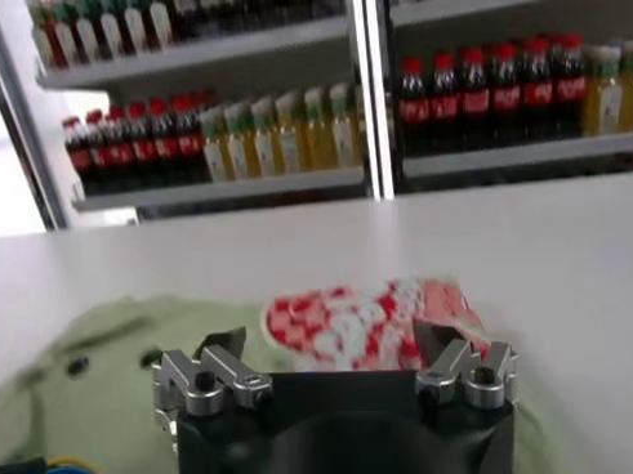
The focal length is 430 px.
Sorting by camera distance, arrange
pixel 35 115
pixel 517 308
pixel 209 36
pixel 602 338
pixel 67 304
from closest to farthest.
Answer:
pixel 602 338 → pixel 517 308 → pixel 67 304 → pixel 209 36 → pixel 35 115

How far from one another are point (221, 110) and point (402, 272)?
3.224 feet

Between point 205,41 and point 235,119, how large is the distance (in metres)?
0.201

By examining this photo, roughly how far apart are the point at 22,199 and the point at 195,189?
146.5 cm

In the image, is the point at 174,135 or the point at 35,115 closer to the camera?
the point at 174,135

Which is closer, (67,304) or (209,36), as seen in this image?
(67,304)

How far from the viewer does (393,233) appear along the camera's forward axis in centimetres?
47.2

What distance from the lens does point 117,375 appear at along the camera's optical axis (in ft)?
0.894

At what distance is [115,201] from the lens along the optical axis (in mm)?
1267

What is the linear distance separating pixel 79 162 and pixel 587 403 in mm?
1378

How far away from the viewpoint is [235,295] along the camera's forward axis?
0.399 metres

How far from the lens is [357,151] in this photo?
1104 millimetres

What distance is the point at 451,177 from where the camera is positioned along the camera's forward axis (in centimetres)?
124.9

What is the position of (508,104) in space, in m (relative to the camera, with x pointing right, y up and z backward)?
(0.455, 0.312, -1.006)

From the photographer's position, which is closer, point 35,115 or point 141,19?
point 141,19

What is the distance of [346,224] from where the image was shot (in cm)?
52.2

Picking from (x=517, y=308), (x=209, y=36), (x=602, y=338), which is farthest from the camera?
(x=209, y=36)

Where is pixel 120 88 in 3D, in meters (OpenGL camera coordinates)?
(-0.683, 0.518, -1.493)

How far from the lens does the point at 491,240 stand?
0.419 m

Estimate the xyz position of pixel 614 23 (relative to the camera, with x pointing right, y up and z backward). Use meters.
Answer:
(0.833, 0.596, -1.183)

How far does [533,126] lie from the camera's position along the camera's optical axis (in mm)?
1023

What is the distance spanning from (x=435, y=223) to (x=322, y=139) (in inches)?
27.24

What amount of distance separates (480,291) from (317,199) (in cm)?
100.7
